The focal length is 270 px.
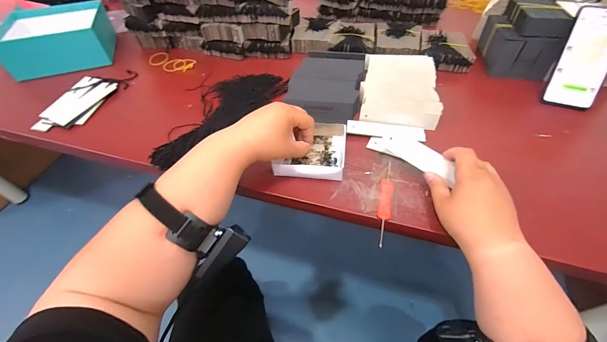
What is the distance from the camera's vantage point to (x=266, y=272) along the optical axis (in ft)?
3.337

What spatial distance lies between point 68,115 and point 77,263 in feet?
1.178

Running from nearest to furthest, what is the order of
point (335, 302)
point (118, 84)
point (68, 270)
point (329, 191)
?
point (68, 270)
point (329, 191)
point (118, 84)
point (335, 302)

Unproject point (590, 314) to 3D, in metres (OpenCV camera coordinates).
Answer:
(0.565, 0.283, 0.542)

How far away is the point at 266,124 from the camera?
1.112 ft

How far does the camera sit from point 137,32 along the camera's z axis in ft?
2.218

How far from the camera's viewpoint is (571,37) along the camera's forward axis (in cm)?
47.2

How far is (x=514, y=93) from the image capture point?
1.997 ft

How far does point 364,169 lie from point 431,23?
0.566 meters

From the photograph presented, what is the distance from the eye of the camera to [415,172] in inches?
15.96

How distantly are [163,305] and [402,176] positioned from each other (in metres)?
0.349

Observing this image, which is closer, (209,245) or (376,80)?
(209,245)

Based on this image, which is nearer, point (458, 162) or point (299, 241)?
point (458, 162)

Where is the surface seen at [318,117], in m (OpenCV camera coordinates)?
(0.028, -0.097, 0.497)

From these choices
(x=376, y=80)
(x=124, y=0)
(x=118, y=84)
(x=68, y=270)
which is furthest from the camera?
(x=124, y=0)

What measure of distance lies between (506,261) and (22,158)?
5.405 ft

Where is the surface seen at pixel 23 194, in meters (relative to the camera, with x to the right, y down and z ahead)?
(-1.263, 0.105, 1.241)

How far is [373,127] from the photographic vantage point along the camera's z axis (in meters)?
0.463

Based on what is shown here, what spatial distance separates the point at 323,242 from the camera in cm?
102.9

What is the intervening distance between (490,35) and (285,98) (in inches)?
18.17

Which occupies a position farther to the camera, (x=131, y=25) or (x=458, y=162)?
(x=131, y=25)

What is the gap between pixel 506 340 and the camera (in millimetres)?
266

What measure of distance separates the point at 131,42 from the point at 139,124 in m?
0.246
